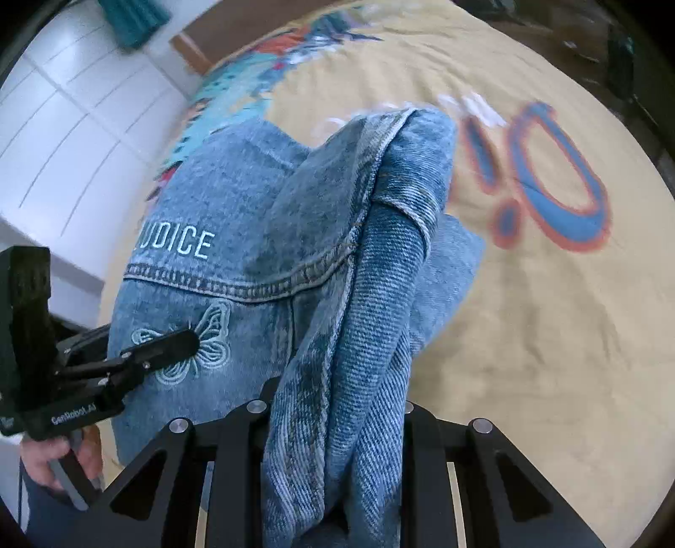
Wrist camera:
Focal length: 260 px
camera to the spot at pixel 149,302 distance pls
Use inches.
5.7 inches
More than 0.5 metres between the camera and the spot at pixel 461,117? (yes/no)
No
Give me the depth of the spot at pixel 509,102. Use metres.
0.241 metres
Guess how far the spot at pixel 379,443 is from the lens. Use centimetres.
6.4 centimetres
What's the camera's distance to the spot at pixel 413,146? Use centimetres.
8.6 centimetres
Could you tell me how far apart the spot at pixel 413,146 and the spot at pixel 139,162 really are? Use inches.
63.7 inches
